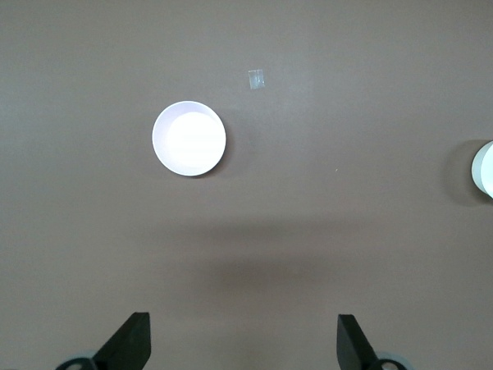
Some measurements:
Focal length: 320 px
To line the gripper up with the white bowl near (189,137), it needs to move 122 millimetres to the left.
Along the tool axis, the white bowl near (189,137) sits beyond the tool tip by 399 millimetres.
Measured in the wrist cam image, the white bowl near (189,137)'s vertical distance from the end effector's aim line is 137 millimetres up.
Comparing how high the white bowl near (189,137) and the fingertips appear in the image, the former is higher.
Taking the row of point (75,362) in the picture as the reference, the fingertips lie above it.
